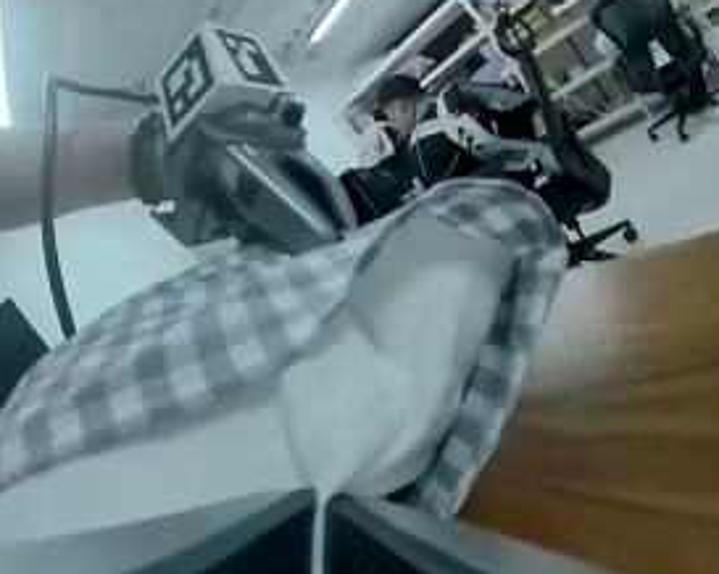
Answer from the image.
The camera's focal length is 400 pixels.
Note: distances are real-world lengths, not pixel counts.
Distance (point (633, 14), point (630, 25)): 6.3 cm
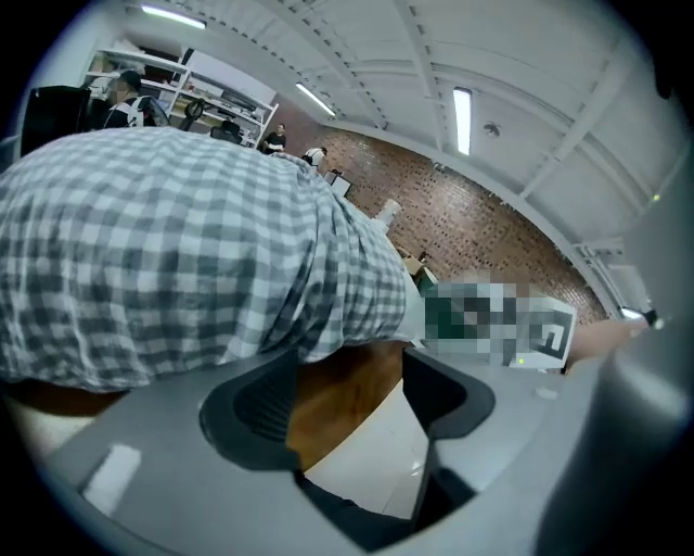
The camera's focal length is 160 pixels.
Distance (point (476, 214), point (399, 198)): 150.6 cm
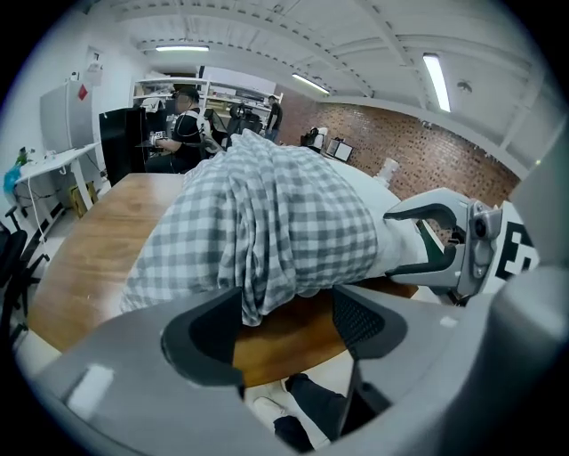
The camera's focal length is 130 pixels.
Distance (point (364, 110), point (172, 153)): 412.2 cm
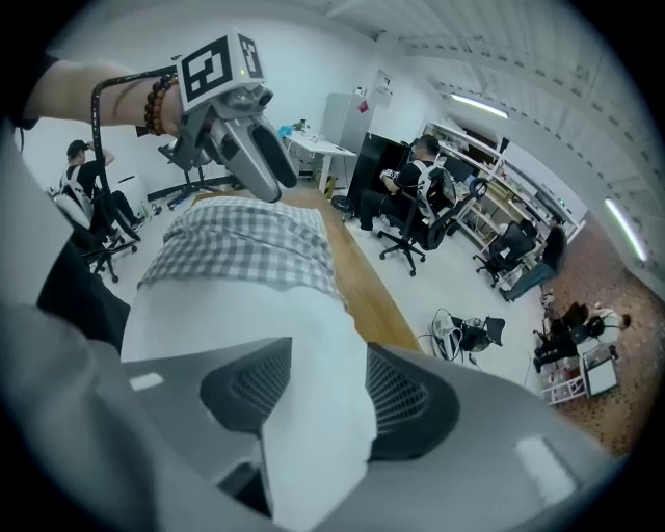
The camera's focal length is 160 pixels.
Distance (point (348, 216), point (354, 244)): 147.8 cm
